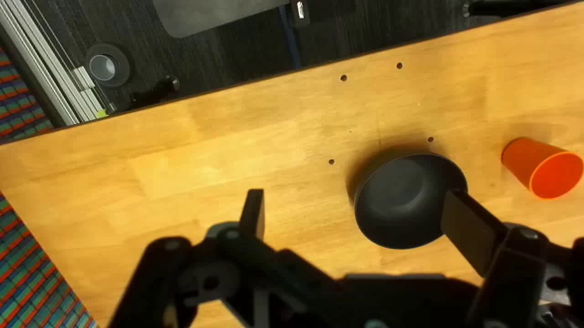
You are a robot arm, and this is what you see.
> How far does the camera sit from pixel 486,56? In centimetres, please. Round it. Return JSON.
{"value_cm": 48}
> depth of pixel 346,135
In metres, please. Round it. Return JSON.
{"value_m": 0.52}
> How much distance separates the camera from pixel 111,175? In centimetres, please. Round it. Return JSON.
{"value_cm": 53}
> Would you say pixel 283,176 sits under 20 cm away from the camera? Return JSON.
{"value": false}
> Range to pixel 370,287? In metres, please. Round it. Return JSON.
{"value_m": 0.09}
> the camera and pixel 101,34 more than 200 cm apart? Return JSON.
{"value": false}
